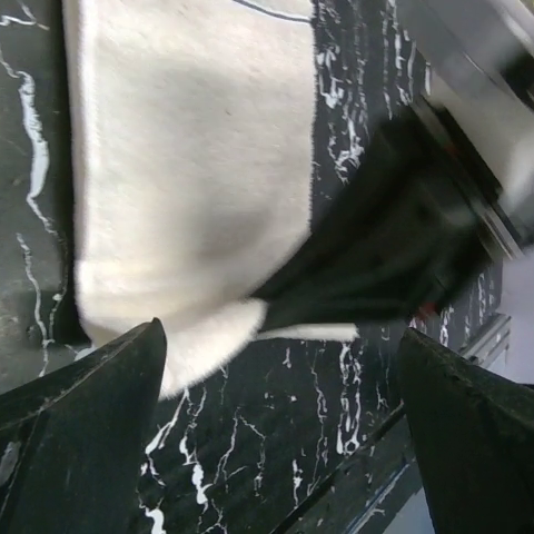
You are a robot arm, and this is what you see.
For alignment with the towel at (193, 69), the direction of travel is left.
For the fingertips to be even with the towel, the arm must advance 14 centimeters.
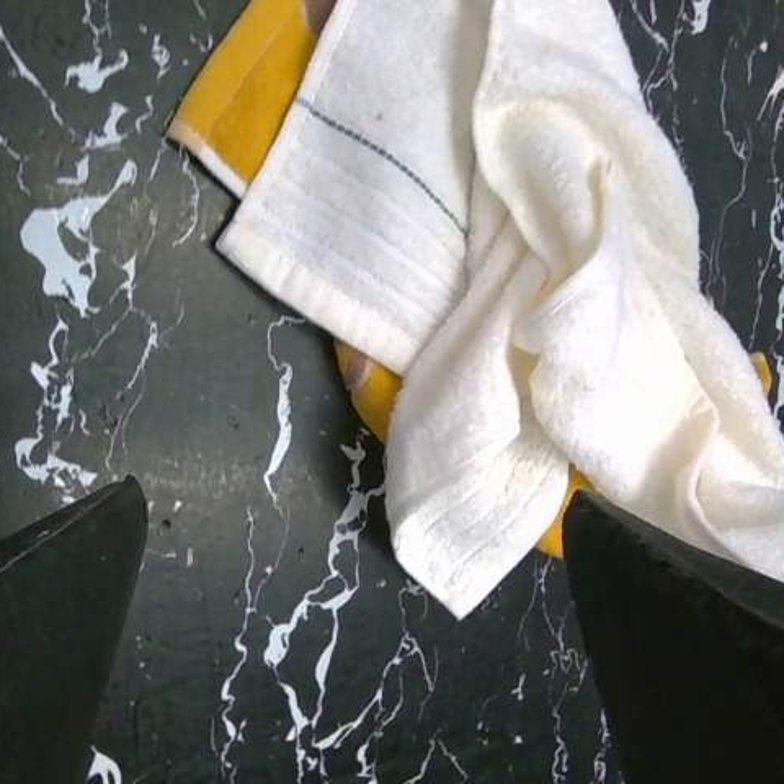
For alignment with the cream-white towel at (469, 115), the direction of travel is right.
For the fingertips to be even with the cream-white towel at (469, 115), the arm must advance 20 centimeters.
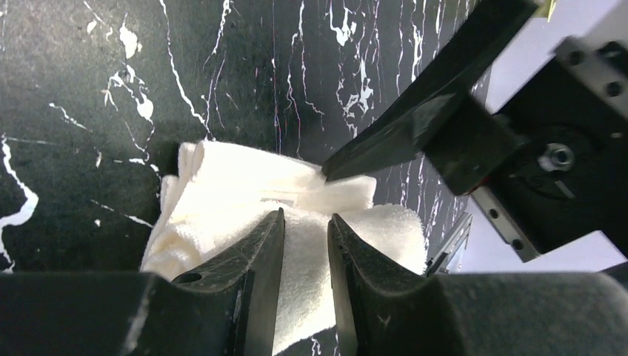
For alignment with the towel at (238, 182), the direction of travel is left.
